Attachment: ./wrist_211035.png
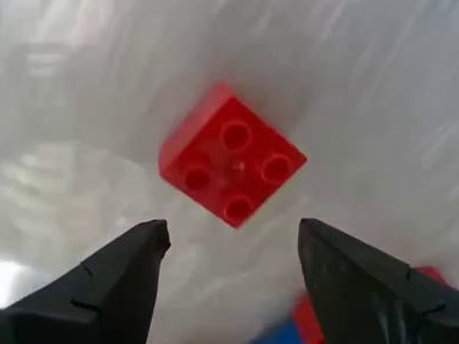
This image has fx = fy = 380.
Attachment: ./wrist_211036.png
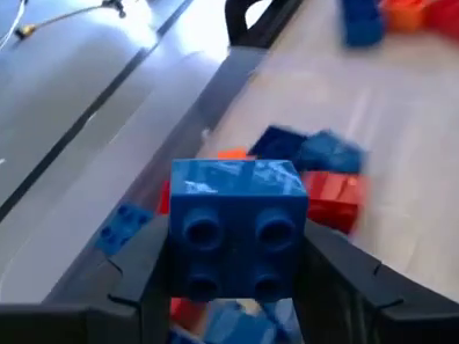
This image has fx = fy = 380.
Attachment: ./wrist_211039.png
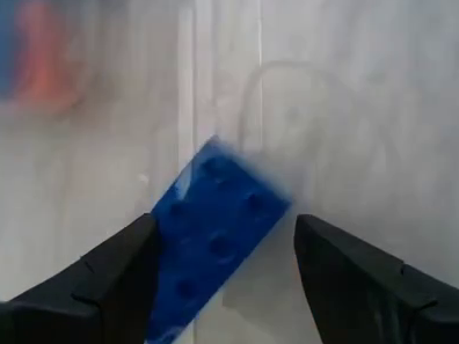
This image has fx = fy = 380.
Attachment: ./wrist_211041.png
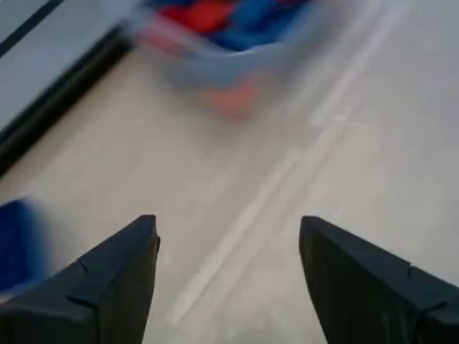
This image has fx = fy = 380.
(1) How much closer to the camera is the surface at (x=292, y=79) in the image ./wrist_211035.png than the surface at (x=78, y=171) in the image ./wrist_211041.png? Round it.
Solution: 17 centimeters
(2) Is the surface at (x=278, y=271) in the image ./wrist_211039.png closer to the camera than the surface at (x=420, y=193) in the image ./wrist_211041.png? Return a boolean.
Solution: true
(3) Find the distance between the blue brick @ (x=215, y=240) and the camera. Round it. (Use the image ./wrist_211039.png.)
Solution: 11 centimeters
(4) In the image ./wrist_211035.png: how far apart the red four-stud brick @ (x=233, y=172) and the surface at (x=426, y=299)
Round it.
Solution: 6 centimeters
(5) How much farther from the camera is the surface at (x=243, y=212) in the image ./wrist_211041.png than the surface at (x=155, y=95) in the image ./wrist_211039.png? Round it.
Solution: 13 centimeters
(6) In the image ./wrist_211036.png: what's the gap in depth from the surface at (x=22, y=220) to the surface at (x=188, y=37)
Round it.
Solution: 58 centimeters
